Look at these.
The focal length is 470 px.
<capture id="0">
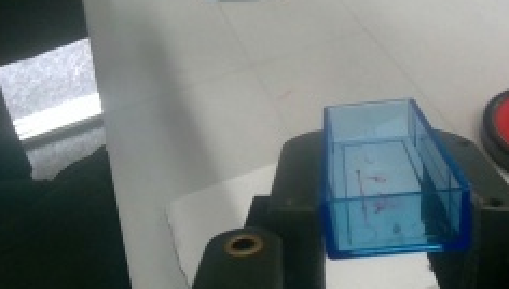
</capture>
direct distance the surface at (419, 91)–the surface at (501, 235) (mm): 244
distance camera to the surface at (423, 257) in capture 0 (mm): 221
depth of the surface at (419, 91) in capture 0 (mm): 296
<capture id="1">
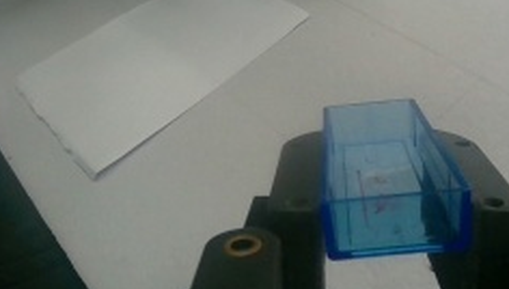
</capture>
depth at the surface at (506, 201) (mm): 70
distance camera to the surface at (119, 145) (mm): 257
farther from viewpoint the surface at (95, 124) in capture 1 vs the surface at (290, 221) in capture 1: surface at (95, 124) in capture 1
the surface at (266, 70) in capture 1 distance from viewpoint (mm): 263
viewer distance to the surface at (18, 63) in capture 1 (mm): 322
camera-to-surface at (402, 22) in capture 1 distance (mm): 259
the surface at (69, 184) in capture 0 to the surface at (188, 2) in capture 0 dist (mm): 180
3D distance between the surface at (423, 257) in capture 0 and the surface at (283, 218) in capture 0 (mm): 170
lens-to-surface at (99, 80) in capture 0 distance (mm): 359
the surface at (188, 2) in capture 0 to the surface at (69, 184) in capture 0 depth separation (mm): 87
